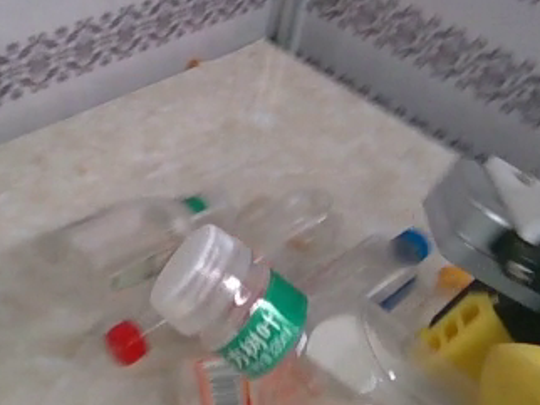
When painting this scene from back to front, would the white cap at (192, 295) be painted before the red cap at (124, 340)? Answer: no
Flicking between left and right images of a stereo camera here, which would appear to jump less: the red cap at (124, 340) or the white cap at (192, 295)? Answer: the red cap
